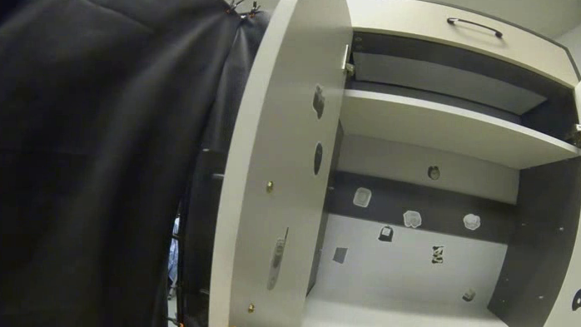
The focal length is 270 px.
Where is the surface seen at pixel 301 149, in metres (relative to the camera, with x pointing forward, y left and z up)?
(0.234, -0.010, 0.014)

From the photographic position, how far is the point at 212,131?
0.924 metres

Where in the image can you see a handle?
[474, 22]

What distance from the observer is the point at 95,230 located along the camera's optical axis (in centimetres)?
53.3

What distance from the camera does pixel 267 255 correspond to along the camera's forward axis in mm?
186

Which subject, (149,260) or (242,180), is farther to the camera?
(149,260)

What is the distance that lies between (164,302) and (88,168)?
2.086 ft

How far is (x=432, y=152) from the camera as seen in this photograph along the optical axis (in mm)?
624

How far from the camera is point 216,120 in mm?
930

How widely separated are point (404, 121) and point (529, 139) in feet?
0.839

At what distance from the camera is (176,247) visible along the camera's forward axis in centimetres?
85.9

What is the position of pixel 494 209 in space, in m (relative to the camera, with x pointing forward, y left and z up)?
(0.531, -0.521, -0.104)

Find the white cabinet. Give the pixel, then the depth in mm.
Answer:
[434, 131], 488 mm

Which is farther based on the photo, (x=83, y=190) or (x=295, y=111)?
(x=83, y=190)

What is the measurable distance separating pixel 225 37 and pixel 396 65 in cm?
75.5

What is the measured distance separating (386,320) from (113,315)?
29.91 inches

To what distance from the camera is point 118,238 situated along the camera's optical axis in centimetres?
61.0

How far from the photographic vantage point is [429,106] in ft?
1.286
